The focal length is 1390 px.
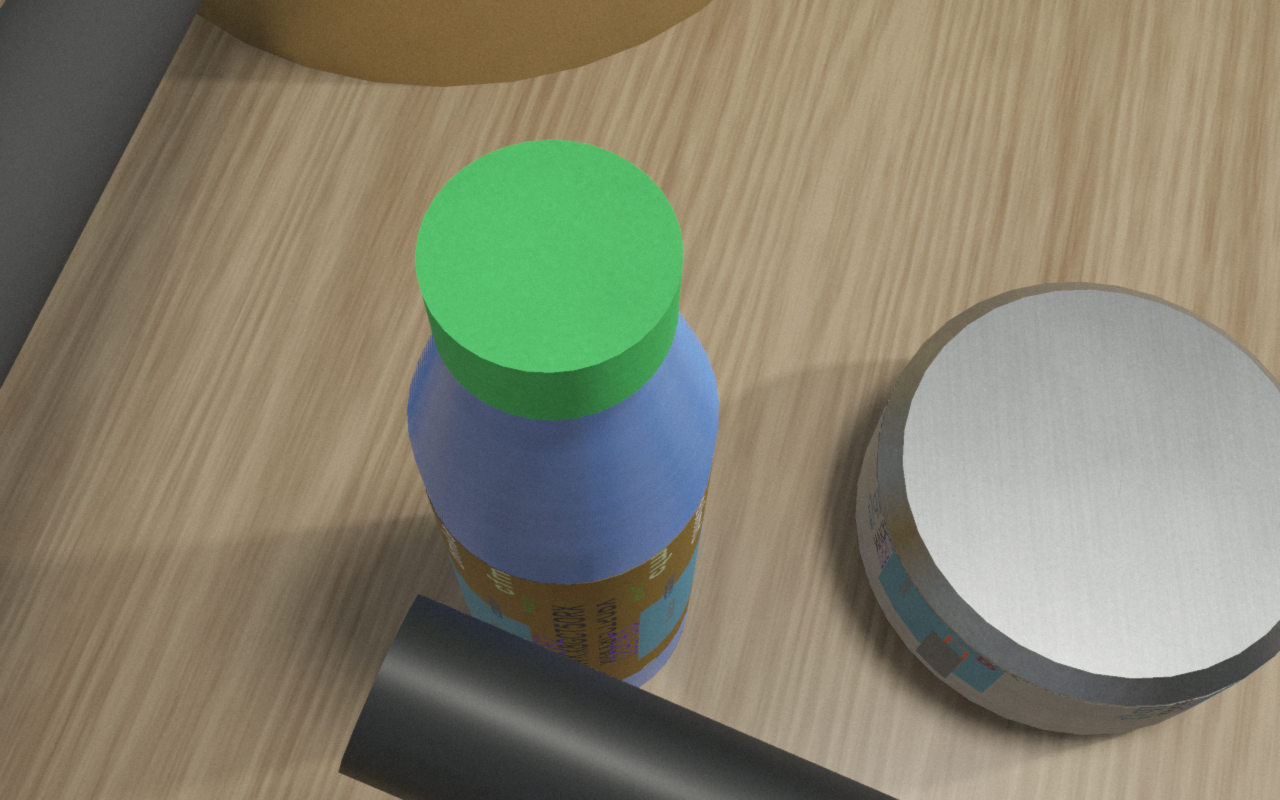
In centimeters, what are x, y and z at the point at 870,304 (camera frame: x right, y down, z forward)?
(5.2, -2.1, 31.1)

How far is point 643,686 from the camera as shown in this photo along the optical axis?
275 mm

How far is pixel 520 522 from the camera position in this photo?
18.1 centimetres

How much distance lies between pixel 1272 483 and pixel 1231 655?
0.035 m

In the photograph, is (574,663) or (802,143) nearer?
(574,663)

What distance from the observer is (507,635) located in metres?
0.158

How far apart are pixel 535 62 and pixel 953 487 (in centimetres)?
14.7

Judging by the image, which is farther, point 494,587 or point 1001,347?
point 1001,347

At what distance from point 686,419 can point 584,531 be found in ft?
0.065

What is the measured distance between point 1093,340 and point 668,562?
10.9 cm

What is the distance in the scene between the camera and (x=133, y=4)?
185 mm

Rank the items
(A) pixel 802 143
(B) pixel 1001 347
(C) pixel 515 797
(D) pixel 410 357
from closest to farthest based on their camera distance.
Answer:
(C) pixel 515 797 < (B) pixel 1001 347 < (D) pixel 410 357 < (A) pixel 802 143

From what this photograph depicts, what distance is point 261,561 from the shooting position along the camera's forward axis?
0.932 feet

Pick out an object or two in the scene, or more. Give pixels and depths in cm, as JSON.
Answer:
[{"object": "bottle", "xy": [564, 403], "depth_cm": 15.7}]

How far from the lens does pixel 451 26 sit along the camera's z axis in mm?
313

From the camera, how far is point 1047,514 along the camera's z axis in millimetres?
253

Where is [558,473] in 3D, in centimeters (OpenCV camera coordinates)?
(-1.0, 0.9, 17.2)

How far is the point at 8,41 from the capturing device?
0.572 ft
